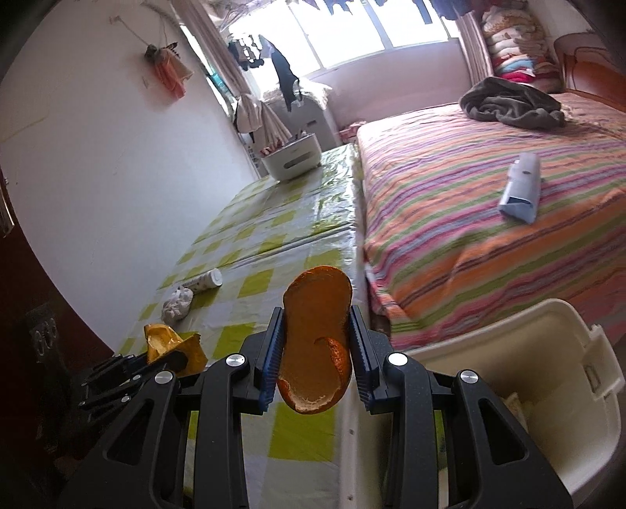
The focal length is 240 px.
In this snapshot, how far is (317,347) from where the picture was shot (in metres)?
0.102

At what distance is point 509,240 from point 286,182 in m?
0.741

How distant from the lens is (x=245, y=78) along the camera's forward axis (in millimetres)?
1417

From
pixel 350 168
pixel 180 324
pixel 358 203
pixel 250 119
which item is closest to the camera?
pixel 180 324

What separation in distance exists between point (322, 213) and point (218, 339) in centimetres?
30.7

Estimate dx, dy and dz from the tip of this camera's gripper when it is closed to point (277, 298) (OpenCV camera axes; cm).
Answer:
(-5.0, 1.9, 18.4)

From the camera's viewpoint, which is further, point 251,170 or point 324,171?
point 251,170

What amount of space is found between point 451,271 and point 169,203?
1051mm

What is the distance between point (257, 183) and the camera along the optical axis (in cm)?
105.9

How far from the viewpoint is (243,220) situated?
68.1 centimetres

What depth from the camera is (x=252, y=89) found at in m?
1.512

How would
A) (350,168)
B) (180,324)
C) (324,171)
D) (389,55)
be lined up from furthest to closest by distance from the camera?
(389,55) > (324,171) > (350,168) > (180,324)

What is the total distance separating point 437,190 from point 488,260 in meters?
0.174

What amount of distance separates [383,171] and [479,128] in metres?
0.377

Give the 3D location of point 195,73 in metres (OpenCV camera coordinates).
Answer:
(-0.805, -1.241, 1.124)

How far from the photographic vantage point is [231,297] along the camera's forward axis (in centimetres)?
36.4

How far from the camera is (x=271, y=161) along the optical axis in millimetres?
769

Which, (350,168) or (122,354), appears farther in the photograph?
(350,168)

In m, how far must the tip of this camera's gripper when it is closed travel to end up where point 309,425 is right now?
0.102

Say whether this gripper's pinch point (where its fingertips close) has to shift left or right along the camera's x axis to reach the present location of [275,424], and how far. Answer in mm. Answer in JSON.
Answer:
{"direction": "left", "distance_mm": 34}

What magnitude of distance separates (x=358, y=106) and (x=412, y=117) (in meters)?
1.522

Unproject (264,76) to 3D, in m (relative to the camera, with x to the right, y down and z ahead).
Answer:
(-0.485, -1.726, 1.804)

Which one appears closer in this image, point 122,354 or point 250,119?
point 122,354

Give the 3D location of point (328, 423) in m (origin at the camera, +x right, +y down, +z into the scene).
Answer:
(0.010, 0.129, 0.154)

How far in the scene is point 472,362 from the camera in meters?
0.154

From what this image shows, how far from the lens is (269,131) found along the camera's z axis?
1644 mm

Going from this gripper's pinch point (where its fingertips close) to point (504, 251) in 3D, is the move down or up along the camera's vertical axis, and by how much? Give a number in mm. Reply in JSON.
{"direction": "up", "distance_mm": 42}
